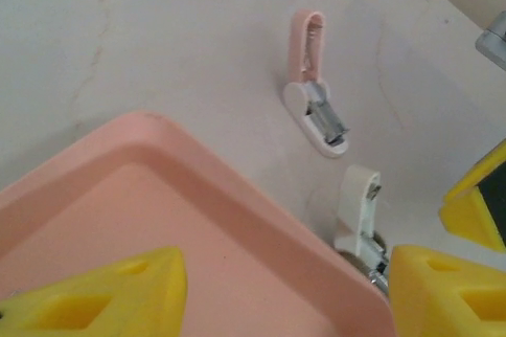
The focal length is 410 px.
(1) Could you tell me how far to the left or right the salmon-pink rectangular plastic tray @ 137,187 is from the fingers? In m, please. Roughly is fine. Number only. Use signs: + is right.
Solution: -0.09
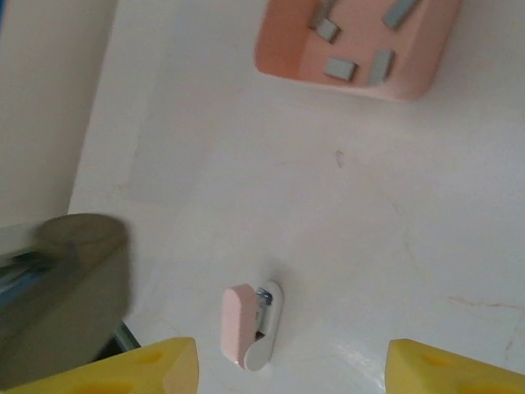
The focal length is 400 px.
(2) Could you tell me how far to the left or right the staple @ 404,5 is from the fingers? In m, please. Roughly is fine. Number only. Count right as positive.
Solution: 0.07
